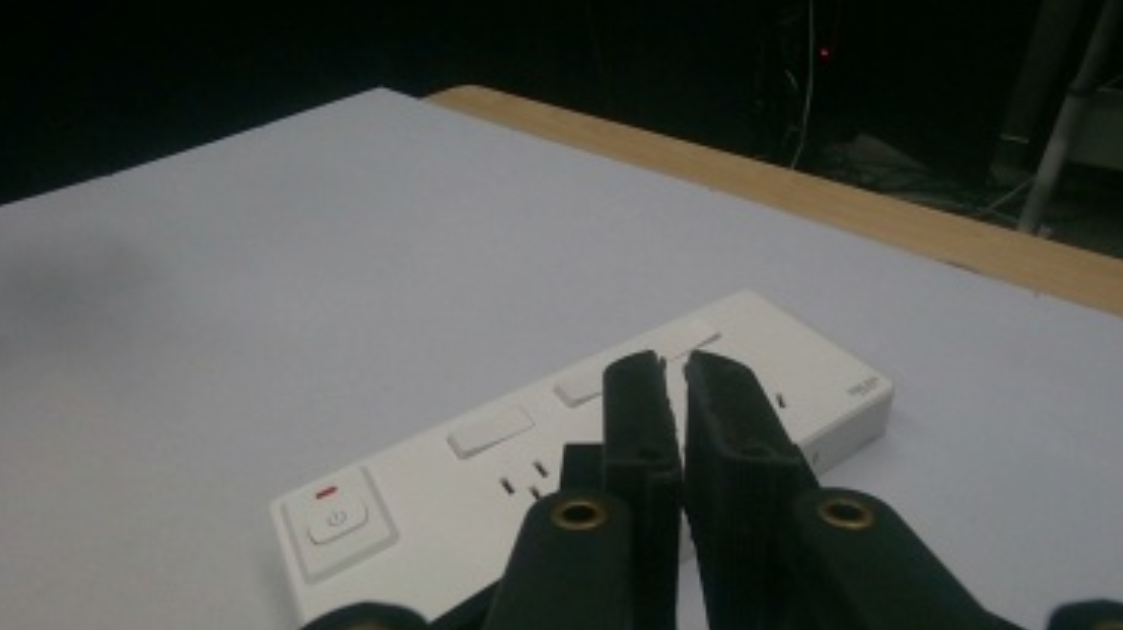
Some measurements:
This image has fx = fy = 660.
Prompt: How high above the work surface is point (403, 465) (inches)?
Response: 0.9

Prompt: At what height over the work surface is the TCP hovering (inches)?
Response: 4.6

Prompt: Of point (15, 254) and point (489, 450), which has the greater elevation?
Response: point (489, 450)

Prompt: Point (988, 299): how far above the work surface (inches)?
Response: 0.0

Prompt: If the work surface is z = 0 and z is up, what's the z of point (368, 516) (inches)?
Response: 1.0

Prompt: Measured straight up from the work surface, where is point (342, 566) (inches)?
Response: 0.9

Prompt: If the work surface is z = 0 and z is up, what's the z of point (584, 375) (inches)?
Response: 1.0

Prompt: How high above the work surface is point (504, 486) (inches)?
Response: 0.9

